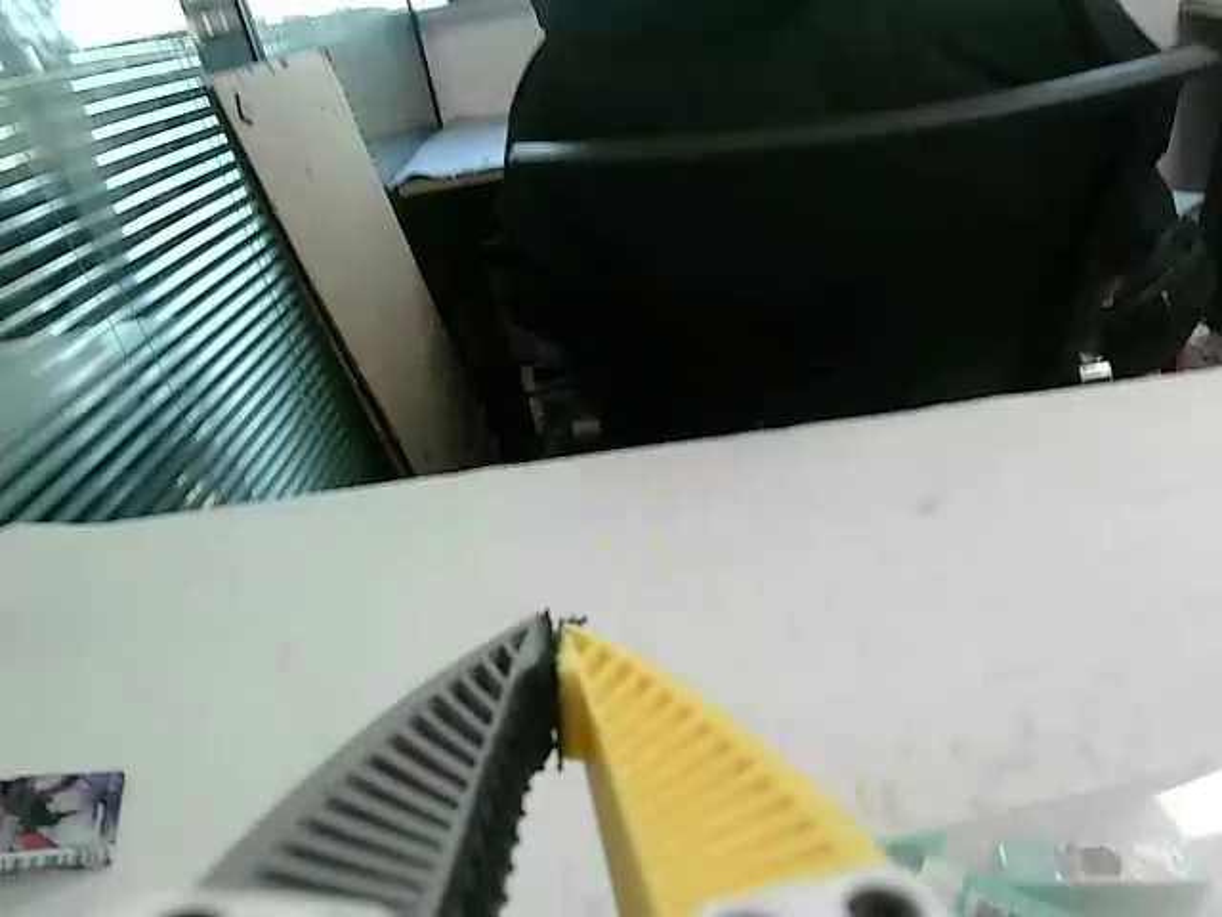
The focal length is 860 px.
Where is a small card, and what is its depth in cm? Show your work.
Position in the image: (58, 807)
Opposite edges: (62, 774), (62, 868)
Span in pixels = 868 - 774 = 94 px
Real span: about 4.0 cm
Distance from the camera = focal length * real span / span in pixels = 860 * 4.0 / 94 = 36.6 cm
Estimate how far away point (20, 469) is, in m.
0.69
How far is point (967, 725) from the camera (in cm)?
33.4
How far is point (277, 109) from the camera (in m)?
1.09
